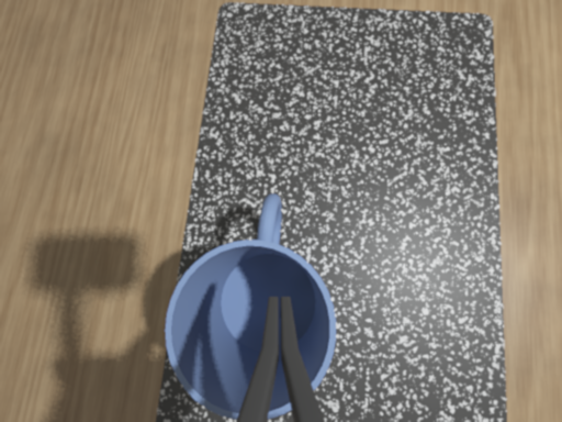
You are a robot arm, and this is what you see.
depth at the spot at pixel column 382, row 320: 25.3 centimeters
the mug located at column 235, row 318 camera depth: 25.5 centimeters
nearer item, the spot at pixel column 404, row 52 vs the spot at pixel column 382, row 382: the spot at pixel column 382, row 382
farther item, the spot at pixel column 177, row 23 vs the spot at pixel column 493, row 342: the spot at pixel column 177, row 23
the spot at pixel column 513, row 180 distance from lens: 27.1 centimeters
